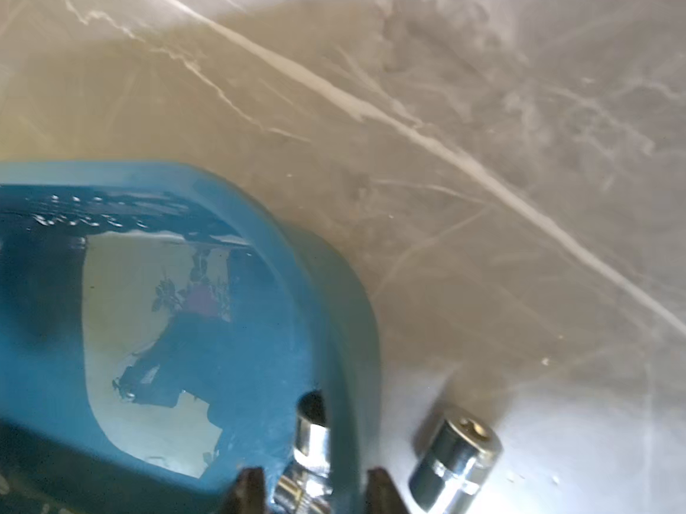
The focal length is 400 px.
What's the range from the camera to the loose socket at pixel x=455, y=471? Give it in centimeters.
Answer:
11.6
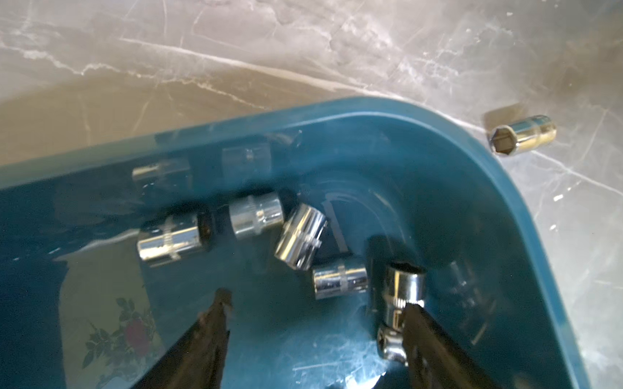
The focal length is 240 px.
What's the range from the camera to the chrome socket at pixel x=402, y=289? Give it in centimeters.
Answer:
11.2
